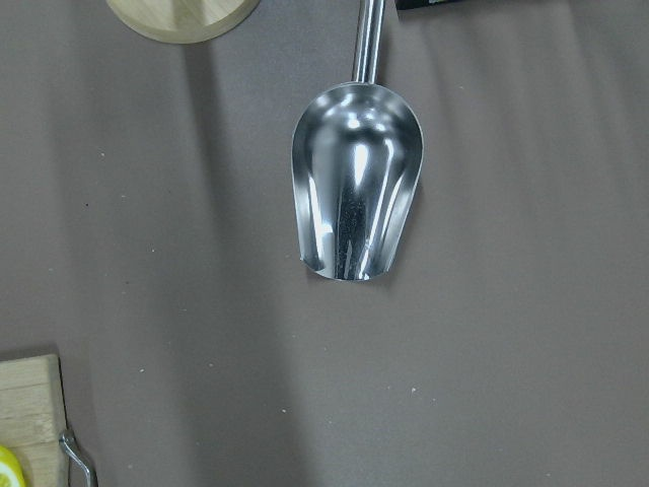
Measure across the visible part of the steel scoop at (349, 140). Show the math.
Real size ≈ 9.6 cm
Endpoints: (292, 140), (422, 140)
Size in the image = 422 − 292 = 130 px
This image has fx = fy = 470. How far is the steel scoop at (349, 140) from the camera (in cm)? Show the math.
Distance from the camera = focal length × real size ÷ size in the image = 470 × 9.6 ÷ 130 = 34.7 cm
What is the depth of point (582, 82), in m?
0.385
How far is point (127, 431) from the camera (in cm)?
37.3
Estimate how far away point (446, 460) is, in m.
0.365
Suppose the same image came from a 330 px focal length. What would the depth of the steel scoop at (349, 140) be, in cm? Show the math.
Distance from the camera = focal length × real size ÷ size in the image = 330 × 9.6 ÷ 130 = 24.4 cm
